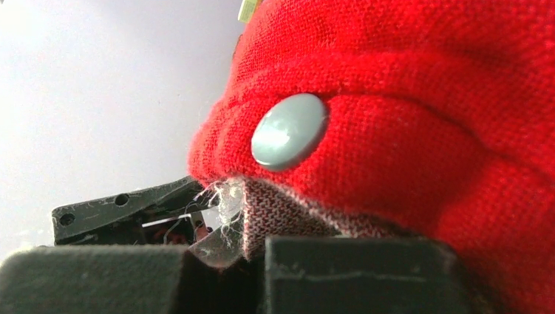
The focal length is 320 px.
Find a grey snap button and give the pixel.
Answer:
(290, 131)

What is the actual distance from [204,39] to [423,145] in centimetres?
88.3

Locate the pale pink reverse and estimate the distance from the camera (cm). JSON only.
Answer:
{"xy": [293, 213], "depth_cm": 7.5}

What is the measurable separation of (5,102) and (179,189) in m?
0.853

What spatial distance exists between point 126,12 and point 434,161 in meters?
0.953

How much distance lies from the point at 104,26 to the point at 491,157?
0.960m

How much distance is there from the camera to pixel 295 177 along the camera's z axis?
0.066 meters

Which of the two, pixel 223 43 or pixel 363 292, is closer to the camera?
pixel 363 292

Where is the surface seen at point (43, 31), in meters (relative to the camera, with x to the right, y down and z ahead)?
(-0.582, -0.312, 0.800)

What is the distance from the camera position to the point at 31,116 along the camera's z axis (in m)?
0.789

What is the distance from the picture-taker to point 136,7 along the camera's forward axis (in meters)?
0.834

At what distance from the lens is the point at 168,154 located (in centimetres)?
82.4

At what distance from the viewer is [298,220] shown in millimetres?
76

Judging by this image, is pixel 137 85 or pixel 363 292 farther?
pixel 137 85

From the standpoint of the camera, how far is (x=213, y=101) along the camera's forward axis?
2.792 feet

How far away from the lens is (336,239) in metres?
0.035

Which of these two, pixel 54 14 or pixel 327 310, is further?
pixel 54 14

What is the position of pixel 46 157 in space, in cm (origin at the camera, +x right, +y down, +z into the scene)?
(-56.4, 0.0, 78.9)

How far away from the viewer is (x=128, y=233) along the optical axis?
206mm
